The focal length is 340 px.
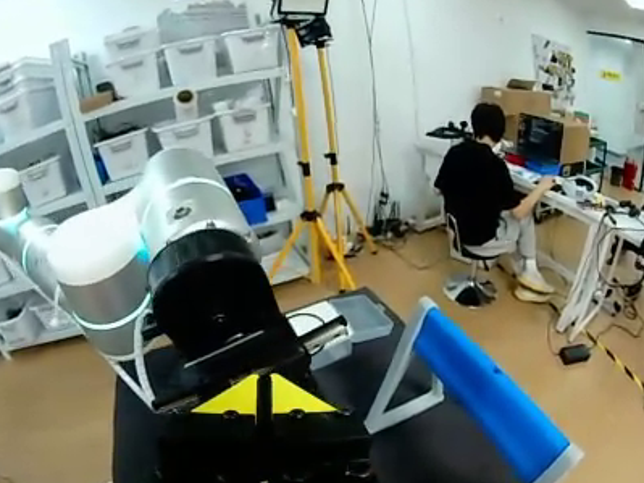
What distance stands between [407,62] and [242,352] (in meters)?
2.88

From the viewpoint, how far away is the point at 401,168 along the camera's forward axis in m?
2.84

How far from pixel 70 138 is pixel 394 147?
2356mm

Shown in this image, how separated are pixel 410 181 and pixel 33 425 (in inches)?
130.43

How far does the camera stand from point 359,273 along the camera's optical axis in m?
2.39

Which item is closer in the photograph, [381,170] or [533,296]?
[533,296]

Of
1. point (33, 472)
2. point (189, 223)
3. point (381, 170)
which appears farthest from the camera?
point (381, 170)

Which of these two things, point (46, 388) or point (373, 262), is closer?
point (46, 388)

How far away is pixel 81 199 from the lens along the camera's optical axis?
1481mm

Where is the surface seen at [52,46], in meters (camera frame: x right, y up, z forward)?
(-1.277, 1.016, 1.084)

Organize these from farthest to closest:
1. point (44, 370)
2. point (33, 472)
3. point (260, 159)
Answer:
point (260, 159) → point (44, 370) → point (33, 472)

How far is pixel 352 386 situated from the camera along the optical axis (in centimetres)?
63.5

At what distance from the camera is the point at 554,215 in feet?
9.80

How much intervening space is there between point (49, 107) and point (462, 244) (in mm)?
2483

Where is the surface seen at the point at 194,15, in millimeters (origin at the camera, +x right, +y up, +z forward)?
(-754, 1484, 1742)

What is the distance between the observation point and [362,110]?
2.49 m

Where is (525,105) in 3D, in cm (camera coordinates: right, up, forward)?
(206.5, 132.6, 275.1)

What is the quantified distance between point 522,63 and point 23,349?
5420 mm

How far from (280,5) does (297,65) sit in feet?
1.11

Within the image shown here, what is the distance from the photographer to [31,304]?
1589 mm

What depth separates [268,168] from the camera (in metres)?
2.40

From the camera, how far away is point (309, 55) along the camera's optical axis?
2.15m
